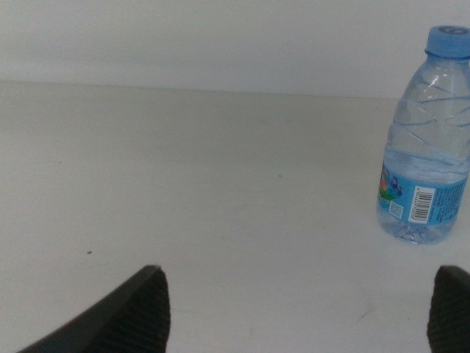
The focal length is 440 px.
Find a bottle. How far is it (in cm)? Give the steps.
Location: (432, 131)
Opposite edges: (410, 241), (456, 26)
Size in pixels = √((456 − 410)² + (241 − 26)²) = 220 px
Actual size ≈ 16.5 cm
Distance from the camera = focal length × actual size / size in pixels = 440 × 16.5 / 220 = 33.0 cm
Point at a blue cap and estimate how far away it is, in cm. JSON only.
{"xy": [451, 40], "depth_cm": 28.9}
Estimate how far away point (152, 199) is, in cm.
40.9
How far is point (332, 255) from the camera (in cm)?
35.2
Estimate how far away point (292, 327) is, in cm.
29.3
